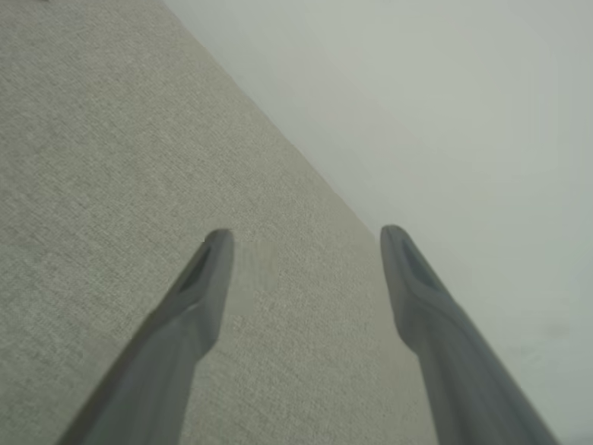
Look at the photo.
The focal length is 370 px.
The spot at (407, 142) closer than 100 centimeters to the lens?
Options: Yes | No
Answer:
Yes
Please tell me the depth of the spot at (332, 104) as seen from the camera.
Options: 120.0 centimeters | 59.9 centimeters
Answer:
59.9 centimeters
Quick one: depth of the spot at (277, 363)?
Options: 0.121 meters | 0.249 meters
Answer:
0.249 meters
